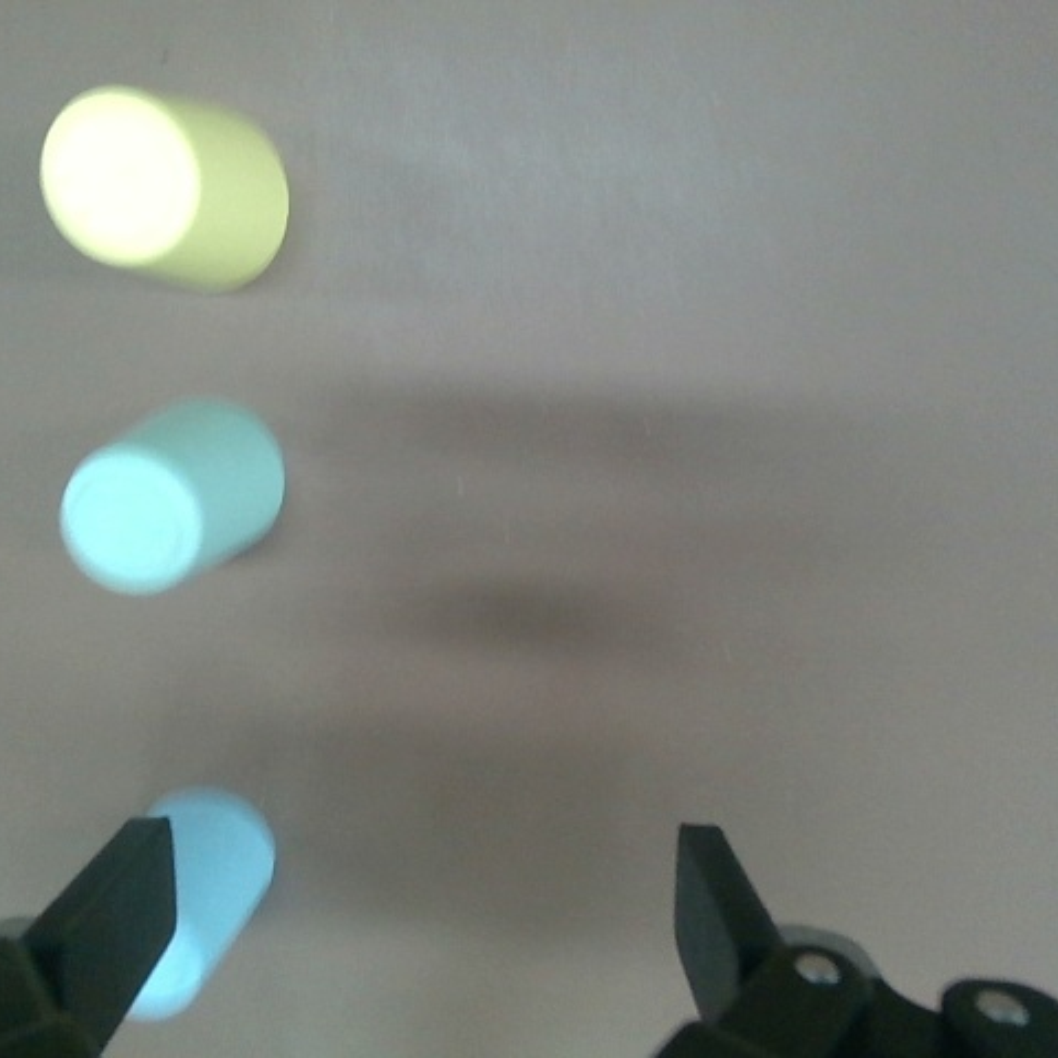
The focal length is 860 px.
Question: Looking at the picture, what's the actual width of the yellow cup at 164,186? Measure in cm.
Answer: approximately 6.4cm

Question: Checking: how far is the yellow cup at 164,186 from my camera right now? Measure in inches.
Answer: approximately 11.6in

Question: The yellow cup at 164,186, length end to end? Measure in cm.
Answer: approximately 10.0cm

